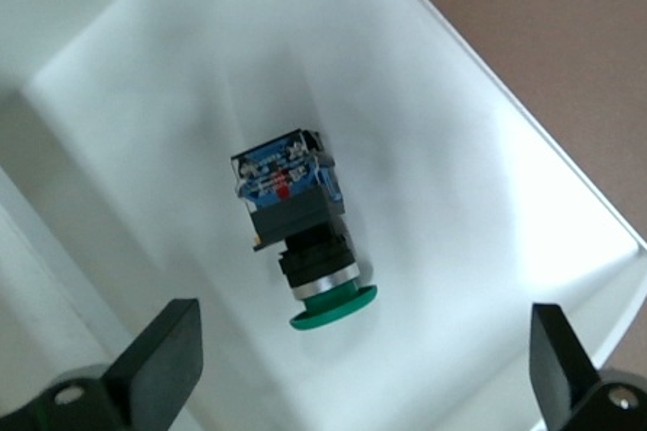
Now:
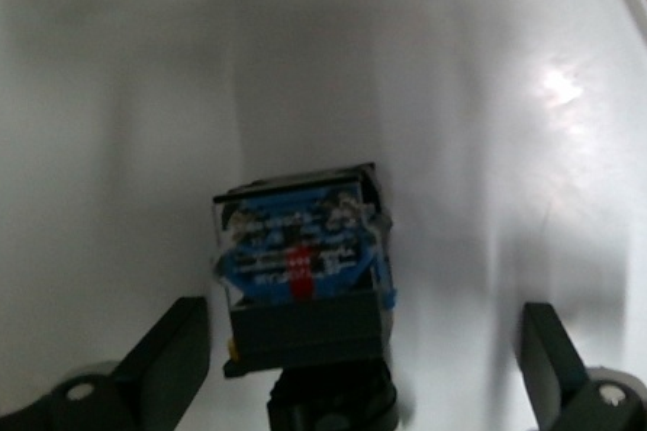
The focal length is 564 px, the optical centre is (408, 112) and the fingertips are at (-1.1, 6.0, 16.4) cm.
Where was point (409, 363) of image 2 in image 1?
[363, 240]
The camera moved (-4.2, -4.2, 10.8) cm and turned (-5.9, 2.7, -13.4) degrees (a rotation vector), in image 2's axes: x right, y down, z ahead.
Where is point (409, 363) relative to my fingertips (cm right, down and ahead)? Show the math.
In image 1: (363, 240)
Lens distortion: small
Without the rotation = (363, 240) rotated by (5.9, -2.7, 13.4) degrees = (316, 164)
Shift in y = 164 − 363 = -199 px
Pixels from centre = 164 − 112 = 52 px
Depth = (focal length × move down − pixels from centre × move ahead) / shift = (564 × (-4.2) − 52 × 10.8) / (-199) = (-2368.8 − 561.6) / (-199) = -2930.4 / (-199) = 14.7 cm
Right of the camera = (x − centre x) × depth / focal length = (409 − 408) × 14.7 / 564 = 0.0 cm
Down from the camera = (y − centre y) × depth / focal length = (363 − 112) × 14.7 / 564 = 6.5 cm
Offset = (right, down, depth) − fingertips = (0.0, 6.5, 14.7) − (-1.1, 6.0, 16.4) = (1.1, 0.5, -1.7) cm
Between the fingers? yes
